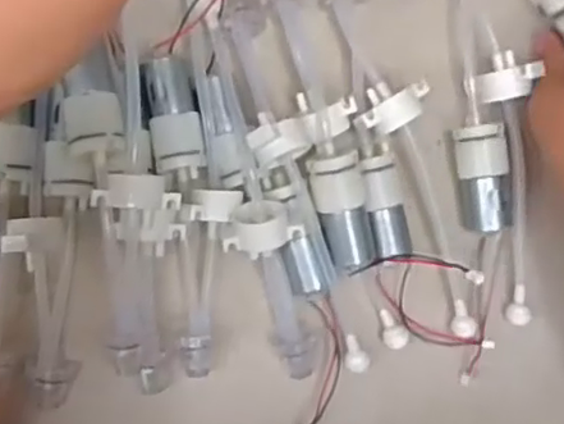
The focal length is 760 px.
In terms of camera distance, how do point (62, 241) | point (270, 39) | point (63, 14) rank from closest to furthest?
point (63, 14)
point (62, 241)
point (270, 39)

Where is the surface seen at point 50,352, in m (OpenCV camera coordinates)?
(-0.117, 0.071, 0.375)

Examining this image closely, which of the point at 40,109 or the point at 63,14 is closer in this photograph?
the point at 63,14

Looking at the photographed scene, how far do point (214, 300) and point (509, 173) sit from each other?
17.3cm

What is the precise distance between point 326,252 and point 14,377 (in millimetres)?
169

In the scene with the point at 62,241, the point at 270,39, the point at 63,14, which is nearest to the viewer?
the point at 63,14

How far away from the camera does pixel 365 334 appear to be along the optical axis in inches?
16.38

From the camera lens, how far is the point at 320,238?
38.7cm

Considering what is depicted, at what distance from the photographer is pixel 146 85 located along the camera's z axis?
377mm

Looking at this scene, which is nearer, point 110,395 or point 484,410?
point 110,395

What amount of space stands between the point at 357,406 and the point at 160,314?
0.388 feet

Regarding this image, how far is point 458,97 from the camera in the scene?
0.428m

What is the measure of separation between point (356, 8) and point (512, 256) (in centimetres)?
16.0

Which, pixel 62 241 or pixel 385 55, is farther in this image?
pixel 385 55

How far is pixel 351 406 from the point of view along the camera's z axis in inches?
16.30

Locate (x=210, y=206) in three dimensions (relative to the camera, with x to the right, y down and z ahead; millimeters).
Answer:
(-36, -2, 376)

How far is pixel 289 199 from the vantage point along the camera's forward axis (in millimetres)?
381

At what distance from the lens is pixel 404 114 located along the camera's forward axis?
15.50 inches

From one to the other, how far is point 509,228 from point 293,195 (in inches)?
5.03

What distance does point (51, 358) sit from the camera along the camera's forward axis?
374 mm

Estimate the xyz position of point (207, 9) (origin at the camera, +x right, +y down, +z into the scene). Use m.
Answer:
(-0.038, -0.103, 0.386)

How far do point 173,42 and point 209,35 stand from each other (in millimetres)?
19

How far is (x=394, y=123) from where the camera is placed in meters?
0.393
